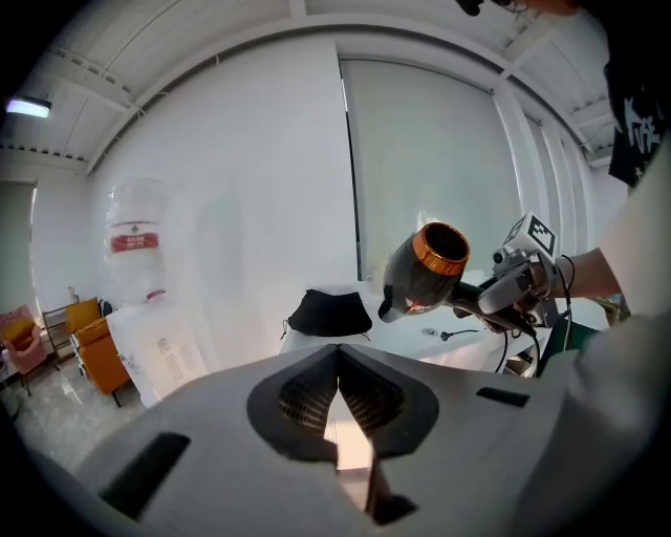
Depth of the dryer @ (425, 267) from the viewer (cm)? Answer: Around 14.6 cm.
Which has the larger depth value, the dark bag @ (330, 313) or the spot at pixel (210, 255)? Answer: The spot at pixel (210, 255) sits farther back.
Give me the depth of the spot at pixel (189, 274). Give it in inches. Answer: The spot at pixel (189, 274) sits about 28.6 in away.
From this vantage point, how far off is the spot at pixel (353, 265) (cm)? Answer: 72.7 cm.
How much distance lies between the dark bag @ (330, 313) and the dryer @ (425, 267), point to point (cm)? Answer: They're about 41.5 cm apart.
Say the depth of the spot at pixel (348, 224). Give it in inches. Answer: Approximately 27.8 in.
